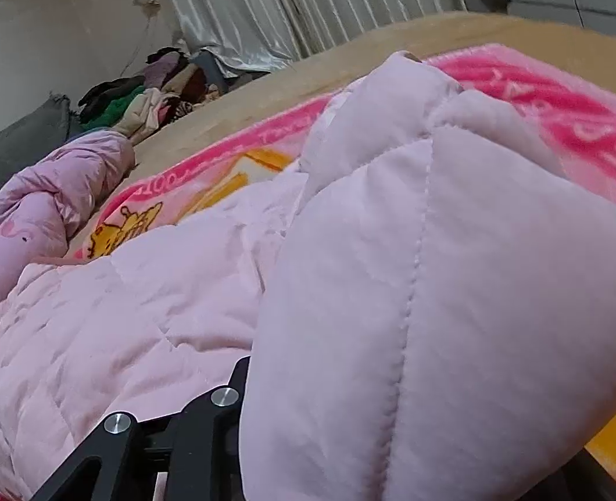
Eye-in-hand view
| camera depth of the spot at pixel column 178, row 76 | 212 centimetres |
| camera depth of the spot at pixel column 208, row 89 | 235 centimetres |
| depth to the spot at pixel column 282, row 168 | 53 centimetres |
